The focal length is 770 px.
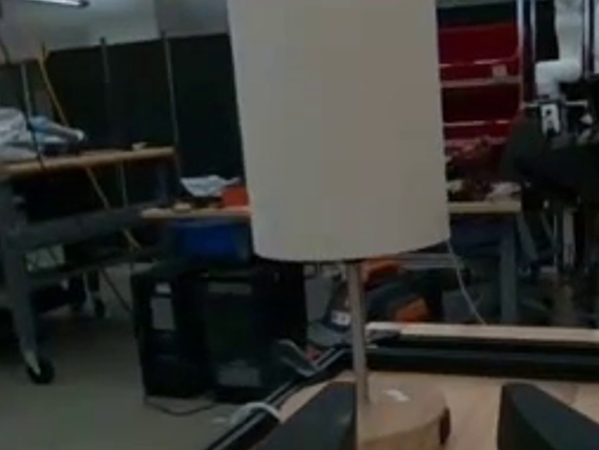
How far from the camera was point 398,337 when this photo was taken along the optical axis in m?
0.868

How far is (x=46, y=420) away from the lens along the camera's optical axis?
3.162 metres

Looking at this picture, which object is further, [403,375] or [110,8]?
[110,8]

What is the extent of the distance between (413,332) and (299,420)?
0.839 m

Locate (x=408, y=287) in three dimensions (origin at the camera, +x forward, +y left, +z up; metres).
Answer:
(2.574, -0.372, -0.214)

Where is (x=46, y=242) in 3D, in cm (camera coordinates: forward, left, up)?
(376.0, 119.4, -9.2)

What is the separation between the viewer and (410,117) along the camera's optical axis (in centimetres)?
56.8

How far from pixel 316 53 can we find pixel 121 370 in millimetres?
3392

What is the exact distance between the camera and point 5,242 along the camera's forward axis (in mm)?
3676

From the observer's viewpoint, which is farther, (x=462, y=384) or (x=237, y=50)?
(x=462, y=384)

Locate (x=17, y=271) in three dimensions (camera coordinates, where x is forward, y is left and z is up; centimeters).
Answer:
(369.3, 130.6, -22.3)

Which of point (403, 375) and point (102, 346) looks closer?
point (403, 375)

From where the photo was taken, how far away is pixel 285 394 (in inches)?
27.28

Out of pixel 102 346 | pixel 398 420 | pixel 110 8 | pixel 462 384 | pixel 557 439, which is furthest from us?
pixel 110 8

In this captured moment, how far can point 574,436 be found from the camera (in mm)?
83

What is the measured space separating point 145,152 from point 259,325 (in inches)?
55.36

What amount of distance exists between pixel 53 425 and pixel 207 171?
1.708 meters

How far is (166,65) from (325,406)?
452.8 cm

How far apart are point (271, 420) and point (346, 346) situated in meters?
0.194

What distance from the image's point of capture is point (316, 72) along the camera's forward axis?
1.807 ft

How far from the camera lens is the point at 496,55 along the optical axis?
3838 mm

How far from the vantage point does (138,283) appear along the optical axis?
10.882 feet

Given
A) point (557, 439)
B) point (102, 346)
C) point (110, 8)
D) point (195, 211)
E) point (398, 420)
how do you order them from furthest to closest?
1. point (110, 8)
2. point (102, 346)
3. point (195, 211)
4. point (398, 420)
5. point (557, 439)
